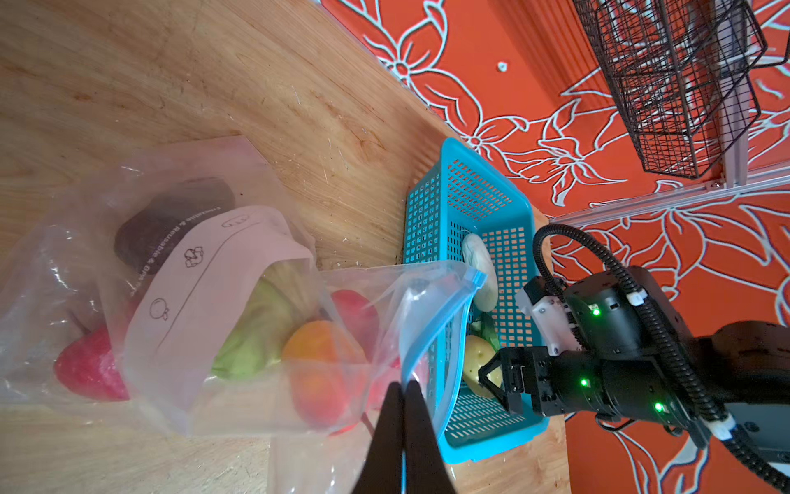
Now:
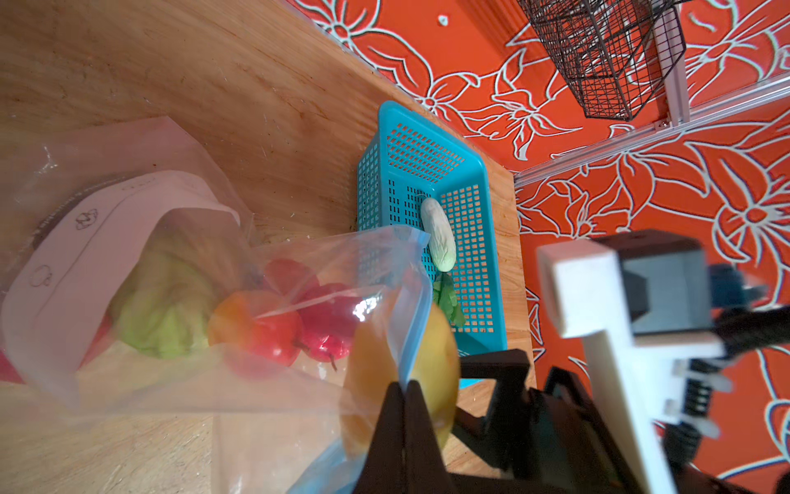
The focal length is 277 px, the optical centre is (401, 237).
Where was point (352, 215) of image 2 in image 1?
[398, 244]
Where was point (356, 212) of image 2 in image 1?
[403, 242]
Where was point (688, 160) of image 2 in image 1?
[744, 224]
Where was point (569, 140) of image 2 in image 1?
[611, 191]
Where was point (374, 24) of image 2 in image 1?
[434, 65]
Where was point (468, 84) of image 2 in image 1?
[516, 128]
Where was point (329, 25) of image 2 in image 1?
[392, 62]
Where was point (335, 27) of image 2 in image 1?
[396, 65]
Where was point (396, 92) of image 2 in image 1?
[445, 129]
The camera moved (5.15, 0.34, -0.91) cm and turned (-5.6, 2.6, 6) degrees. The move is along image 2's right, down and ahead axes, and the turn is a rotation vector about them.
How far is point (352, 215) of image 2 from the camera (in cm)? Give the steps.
Match in image 1: (398, 244)
Lens distortion: small
With the camera's turn undone = (398, 244) rotated by (5.6, -2.6, -6) degrees = (385, 218)
Parallax in x = 385 − 352 = 33 px
Pixels from centre = 385 − 401 = -16 px
Depth = (focal length × move right − pixels from centre × move ahead) / parallax = (277 × 5.15 − (-16) × (-0.91)) / 33 = (1426.55 − 14.56) / 33 = 1411.99 / 33 = 42.8 cm
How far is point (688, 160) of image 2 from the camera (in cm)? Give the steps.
Match in image 1: (744, 224)
Lens distortion: small
With the camera's turn undone = (744, 224) rotated by (5.6, -2.6, -6) degrees = (714, 164)
Parallax in x = 714 − 688 = 26 px
Pixels from centre = 714 − 401 = 313 px
Depth = (focal length × move right − pixels from centre × move ahead) / parallax = (277 × 5.15 − 313 × (-0.91)) / 26 = (1426.55 − (-284.83)) / 26 = 1711.38 / 26 = 65.8 cm
